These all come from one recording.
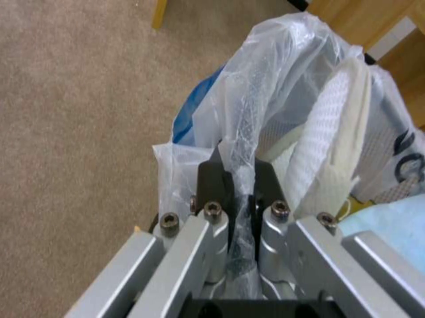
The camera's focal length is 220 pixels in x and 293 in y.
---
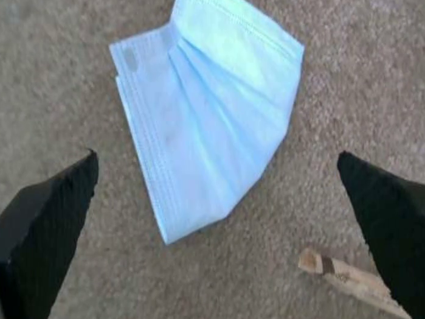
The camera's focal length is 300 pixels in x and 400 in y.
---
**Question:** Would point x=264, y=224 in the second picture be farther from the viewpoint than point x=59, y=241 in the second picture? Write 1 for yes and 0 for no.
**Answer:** 1

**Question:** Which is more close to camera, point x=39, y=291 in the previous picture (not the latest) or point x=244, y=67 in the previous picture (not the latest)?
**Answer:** Comparing point x=39, y=291 in the previous picture (not the latest) and point x=244, y=67 in the previous picture (not the latest), the smaller distance from the camera belongs to point x=244, y=67 in the previous picture (not the latest).

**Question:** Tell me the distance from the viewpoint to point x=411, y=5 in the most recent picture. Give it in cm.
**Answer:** The photo places point x=411, y=5 in the most recent picture at a depth of 21.9 cm.

